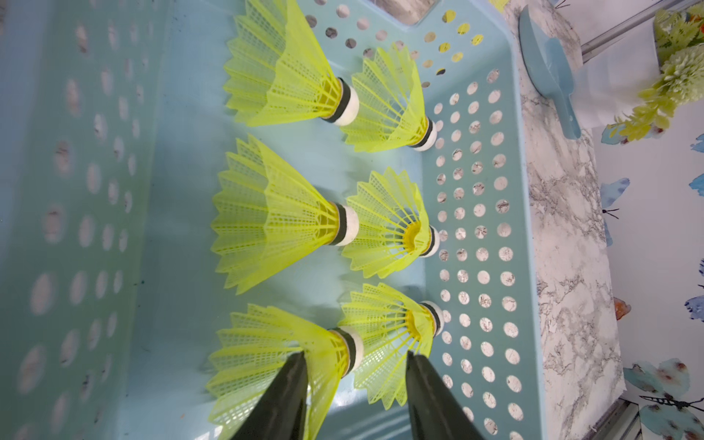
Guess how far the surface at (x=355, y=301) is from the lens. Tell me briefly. The z-distance from the camera to the surface at (x=355, y=301) is 16.7cm.
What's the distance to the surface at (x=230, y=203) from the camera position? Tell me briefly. The distance from the camera to the surface at (x=230, y=203) is 13.6cm.
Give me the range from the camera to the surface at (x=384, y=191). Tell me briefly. Along the camera's viewing axis, the surface at (x=384, y=191) is 16.6cm out.
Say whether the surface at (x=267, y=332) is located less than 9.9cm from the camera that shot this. Nope.
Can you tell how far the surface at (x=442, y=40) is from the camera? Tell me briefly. From the viewpoint of this photo, the surface at (x=442, y=40) is 16.8cm away.
